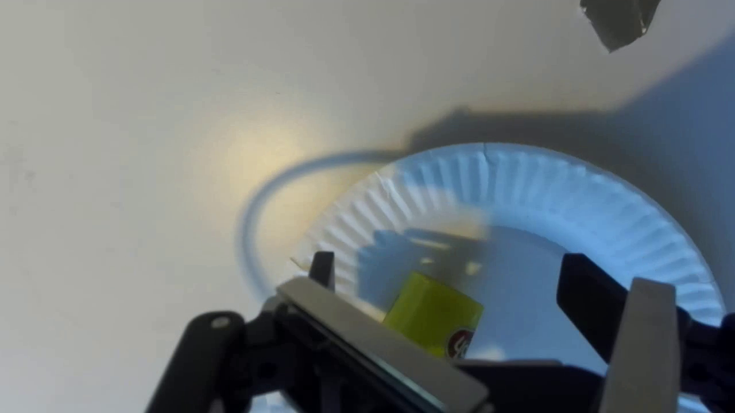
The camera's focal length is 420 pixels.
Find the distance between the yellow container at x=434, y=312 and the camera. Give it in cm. 18
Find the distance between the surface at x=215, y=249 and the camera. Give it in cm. 22
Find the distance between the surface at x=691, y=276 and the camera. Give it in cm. 19
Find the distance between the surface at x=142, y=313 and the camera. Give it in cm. 23
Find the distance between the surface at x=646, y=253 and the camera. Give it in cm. 20
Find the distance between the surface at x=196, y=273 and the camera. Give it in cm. 23
